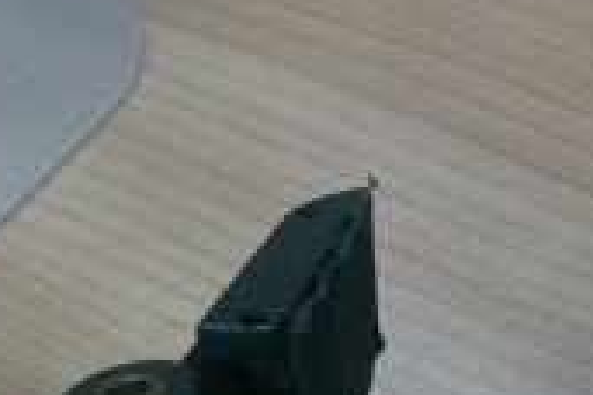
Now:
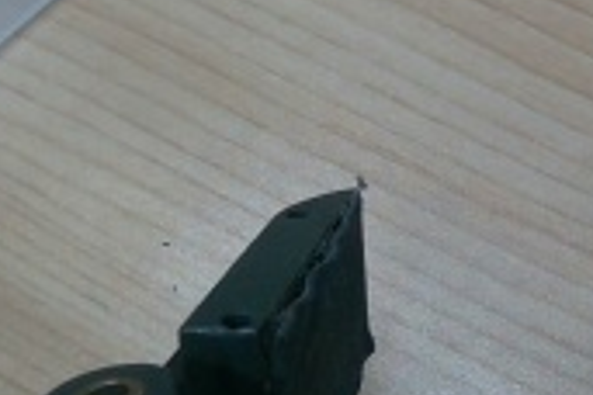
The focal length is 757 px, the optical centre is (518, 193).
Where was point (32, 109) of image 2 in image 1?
[80, 229]
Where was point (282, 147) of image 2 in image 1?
hidden
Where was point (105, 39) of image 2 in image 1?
[142, 161]
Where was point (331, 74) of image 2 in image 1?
[346, 181]
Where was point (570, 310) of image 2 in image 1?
[574, 388]
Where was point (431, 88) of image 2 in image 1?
[438, 188]
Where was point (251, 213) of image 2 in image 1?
hidden
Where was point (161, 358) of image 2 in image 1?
out of view
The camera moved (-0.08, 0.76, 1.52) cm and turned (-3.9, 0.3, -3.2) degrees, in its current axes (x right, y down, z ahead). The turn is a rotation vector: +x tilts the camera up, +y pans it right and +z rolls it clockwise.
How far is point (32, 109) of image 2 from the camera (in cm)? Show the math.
Same point in image 1: (80, 229)
Lens distortion: small
Corrected for the turn = (80, 229) rotated by (3.9, -0.3, 3.2) degrees = (75, 153)
Parallax in y = 153 - 109 = 44 px
Pixels from centre = 153 - 193 = -40 px
Depth = (focal length · move down - pixels from centre · move ahead) / parallax = (757 · 0.76 - (-40) · 1.52) / 44 = (575.32 - (-60.8)) / 44 = 636.12 / 44 = 14.5 cm
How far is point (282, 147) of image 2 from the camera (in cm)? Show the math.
Same point in image 1: hidden, so can't triangulate
Depth ≈ 14.1 cm
